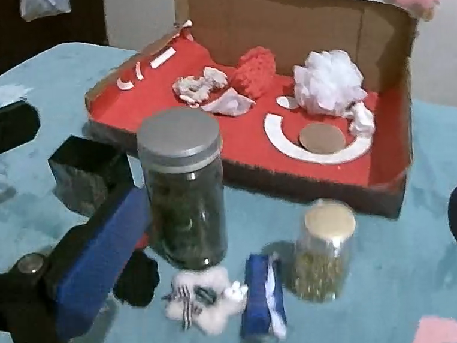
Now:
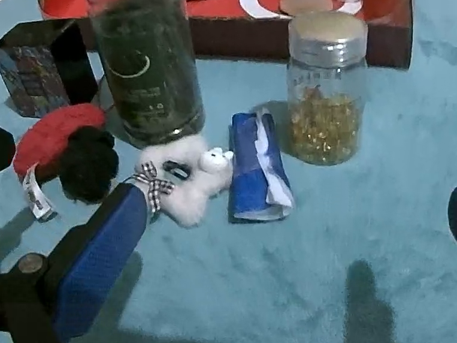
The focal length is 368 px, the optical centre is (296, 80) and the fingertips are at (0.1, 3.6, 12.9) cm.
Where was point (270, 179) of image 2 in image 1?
[273, 316]
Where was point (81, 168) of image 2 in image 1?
[130, 286]
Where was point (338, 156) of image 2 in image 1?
[325, 298]
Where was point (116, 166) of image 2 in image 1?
[157, 283]
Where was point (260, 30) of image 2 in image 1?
[280, 179]
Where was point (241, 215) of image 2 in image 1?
[249, 334]
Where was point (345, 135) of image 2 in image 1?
[333, 284]
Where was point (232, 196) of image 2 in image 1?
[244, 320]
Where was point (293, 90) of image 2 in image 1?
[299, 244]
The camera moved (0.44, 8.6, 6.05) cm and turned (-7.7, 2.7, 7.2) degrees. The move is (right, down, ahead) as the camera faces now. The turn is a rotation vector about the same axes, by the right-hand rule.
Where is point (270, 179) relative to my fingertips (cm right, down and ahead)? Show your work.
In image 1: (273, 316)
Lens distortion: too large to triangulate
Estimated depth ≈ 17.9 cm
Right of the camera = (x - centre x) × depth / focal length = (270 - 296) × 17.9 / 368 = -1.3 cm
Down from the camera = (y - centre y) × depth / focal length = (179 - 80) × 17.9 / 368 = 4.8 cm
Offset = (right, down, depth) - fingertips = (-1.3, 4.8, 17.9) - (0.1, 3.6, 12.9) = (-1.4, 1.2, 5.0) cm
Between the fingers? no
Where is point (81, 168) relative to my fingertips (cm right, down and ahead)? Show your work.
In image 1: (130, 286)
Lens distortion: too large to triangulate
Estimated depth ≈ 17.1 cm
Right of the camera ≈ -11.7 cm
Down from the camera ≈ 4.8 cm
Offset = (right, down, depth) - fingertips = (-11.7, 4.8, 17.1) - (0.1, 3.6, 12.9) = (-11.8, 1.2, 4.2) cm
Between the fingers? no
